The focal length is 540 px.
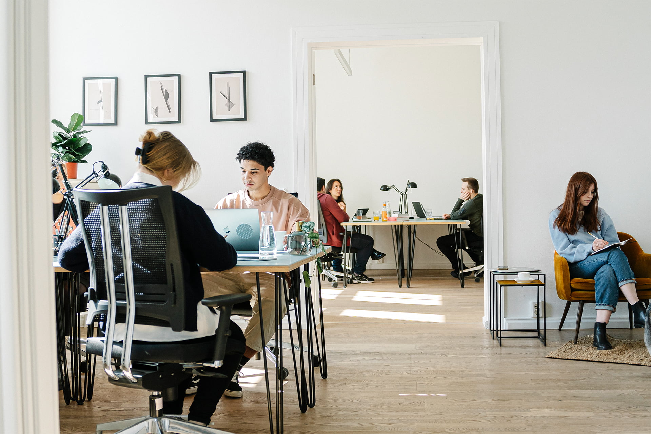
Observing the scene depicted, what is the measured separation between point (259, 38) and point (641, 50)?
2724 mm

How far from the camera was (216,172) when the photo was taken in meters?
4.09

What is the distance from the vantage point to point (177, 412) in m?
1.99

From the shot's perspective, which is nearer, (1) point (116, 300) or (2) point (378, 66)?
(1) point (116, 300)

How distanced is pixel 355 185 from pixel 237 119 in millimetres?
3603

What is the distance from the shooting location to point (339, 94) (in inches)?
293

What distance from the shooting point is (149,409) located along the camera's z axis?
7.07ft

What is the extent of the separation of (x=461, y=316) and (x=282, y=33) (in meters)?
2.60

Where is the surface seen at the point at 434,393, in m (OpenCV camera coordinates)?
(0.51, 0.84, 2.54)

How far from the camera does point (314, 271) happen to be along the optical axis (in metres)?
3.49

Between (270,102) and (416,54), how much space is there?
389cm

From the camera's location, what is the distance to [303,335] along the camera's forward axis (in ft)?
12.8

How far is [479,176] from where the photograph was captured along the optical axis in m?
7.21

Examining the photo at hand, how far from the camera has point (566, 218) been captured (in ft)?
11.8

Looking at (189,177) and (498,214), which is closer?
(189,177)

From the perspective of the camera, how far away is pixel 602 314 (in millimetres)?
3311

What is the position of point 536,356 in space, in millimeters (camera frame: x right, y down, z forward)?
(1246, 826, 3162)

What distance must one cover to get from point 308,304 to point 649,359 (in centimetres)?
201

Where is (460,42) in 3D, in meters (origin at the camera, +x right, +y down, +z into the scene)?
(0.99, -1.28, 3.93)

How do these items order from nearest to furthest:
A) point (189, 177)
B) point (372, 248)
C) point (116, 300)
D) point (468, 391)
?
point (116, 300), point (189, 177), point (468, 391), point (372, 248)

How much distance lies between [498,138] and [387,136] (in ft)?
11.8

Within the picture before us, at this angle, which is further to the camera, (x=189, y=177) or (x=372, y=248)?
(x=372, y=248)

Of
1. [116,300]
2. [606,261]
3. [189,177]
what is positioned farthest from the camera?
[606,261]
